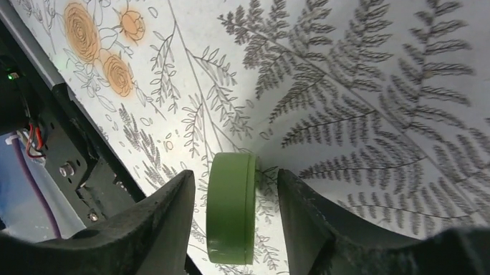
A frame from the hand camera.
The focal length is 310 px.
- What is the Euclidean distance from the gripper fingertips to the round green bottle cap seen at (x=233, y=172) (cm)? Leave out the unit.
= 1.5
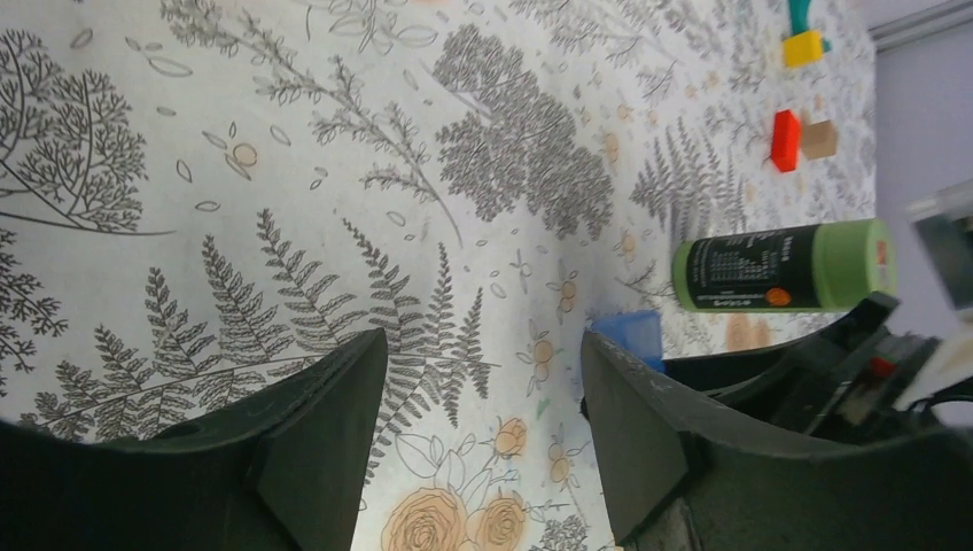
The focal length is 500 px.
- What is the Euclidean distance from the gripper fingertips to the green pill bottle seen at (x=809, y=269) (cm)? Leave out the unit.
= 20.8
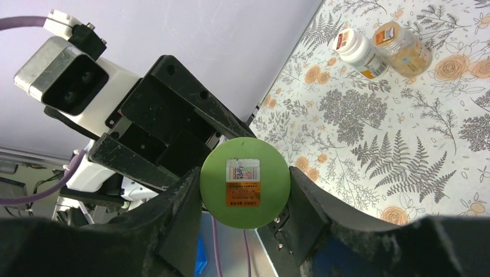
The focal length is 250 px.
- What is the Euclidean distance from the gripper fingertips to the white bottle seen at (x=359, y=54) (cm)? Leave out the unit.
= 34.9
